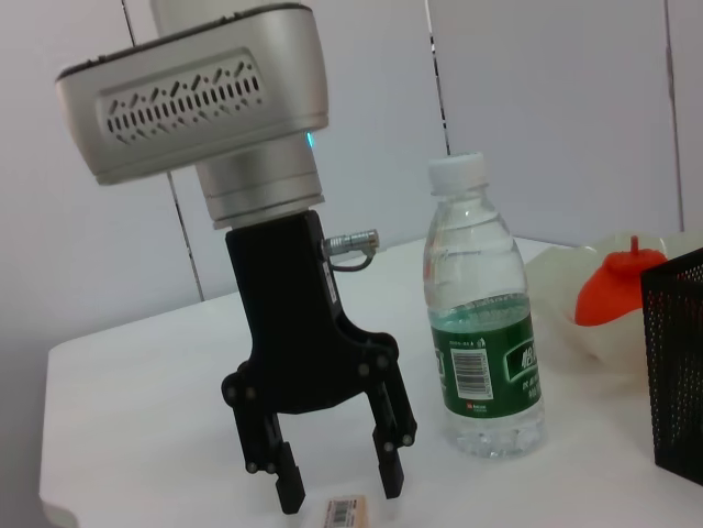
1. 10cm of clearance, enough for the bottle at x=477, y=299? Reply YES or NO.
YES
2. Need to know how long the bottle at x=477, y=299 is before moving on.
~17.7cm
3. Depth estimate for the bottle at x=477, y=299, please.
~37.2cm
